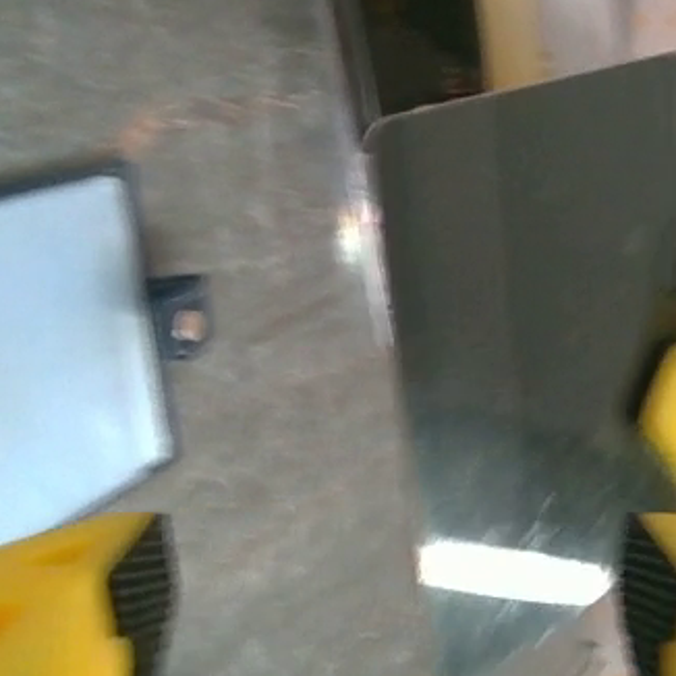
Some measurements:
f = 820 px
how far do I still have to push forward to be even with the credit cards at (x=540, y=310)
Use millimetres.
around 26 millimetres
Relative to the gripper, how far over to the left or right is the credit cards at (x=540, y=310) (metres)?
right: 0.019 metres
